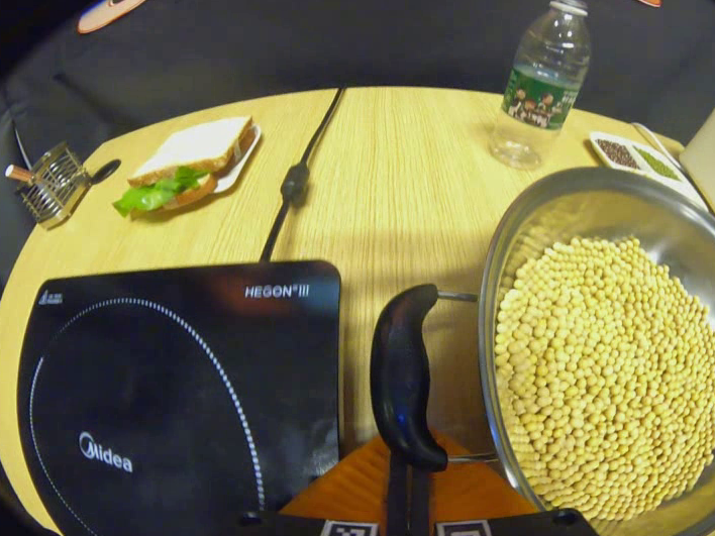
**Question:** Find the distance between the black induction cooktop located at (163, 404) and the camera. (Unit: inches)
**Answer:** 5.4in

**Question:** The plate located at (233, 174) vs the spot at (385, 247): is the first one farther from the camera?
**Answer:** yes

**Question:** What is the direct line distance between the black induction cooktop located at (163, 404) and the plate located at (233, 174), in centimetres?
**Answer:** 25.5cm

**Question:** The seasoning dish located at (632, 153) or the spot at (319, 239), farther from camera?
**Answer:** the seasoning dish located at (632, 153)

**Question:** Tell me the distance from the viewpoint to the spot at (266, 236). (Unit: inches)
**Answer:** 10.2in

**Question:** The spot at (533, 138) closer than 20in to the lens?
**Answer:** yes

